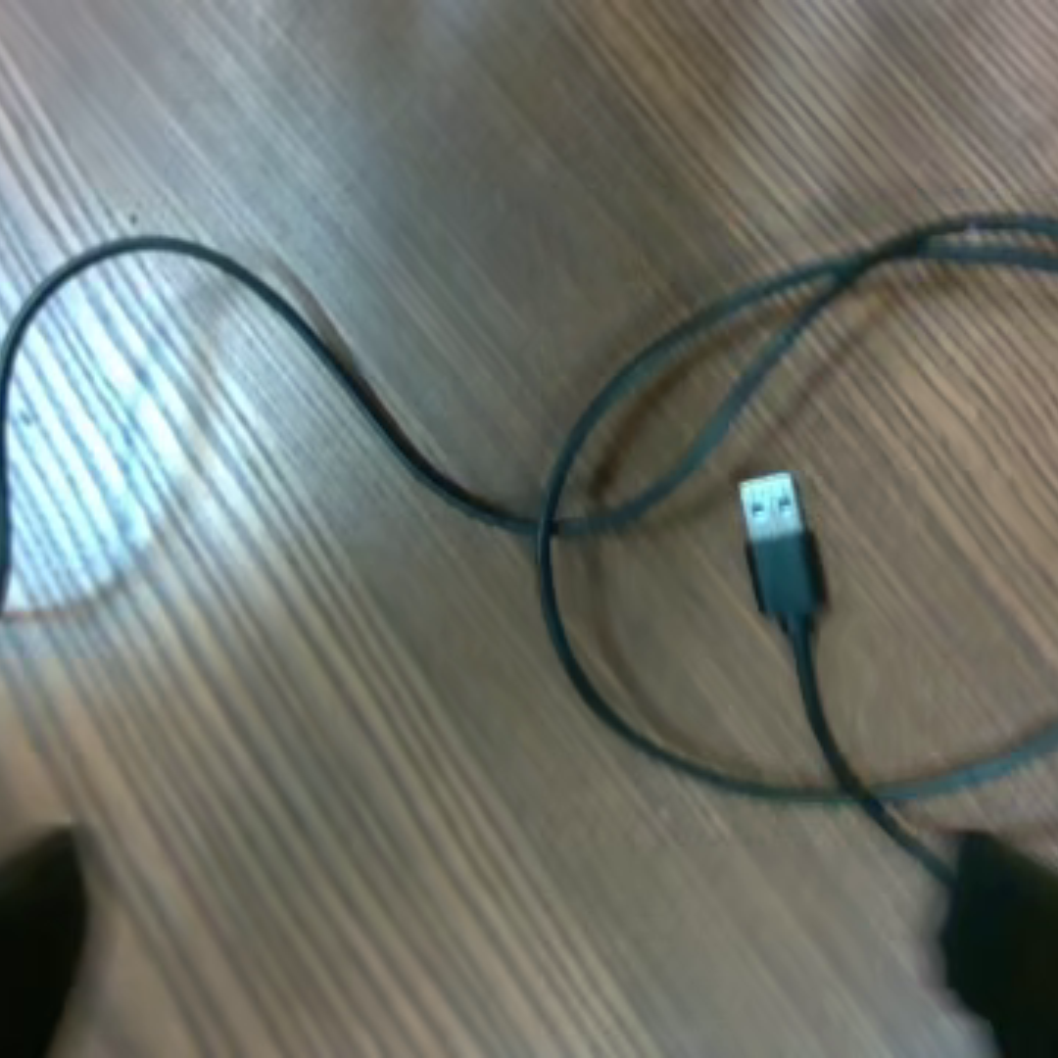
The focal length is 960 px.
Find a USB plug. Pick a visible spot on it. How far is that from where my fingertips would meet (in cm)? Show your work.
Where the fingertips would meet: at (529, 876), depth ≈ 9.5 cm
USB plug: at (786, 562), depth ≈ 20.8 cm
Forward = object depth - fingertip depth = 20.8 - 9.5 = 11.3 cm
Right of the fingertips ≈ 5.6 cm
Down from the fingertips ≈ -2.7 cm
Distance = sqrt(forward^2 + right^2 + down^2) = sqrt(11.3^2 + 5.6^2 + (-2.7)^2) = 12.9 cm
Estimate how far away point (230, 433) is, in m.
0.247
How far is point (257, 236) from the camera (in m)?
0.242
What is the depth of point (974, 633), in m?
0.205
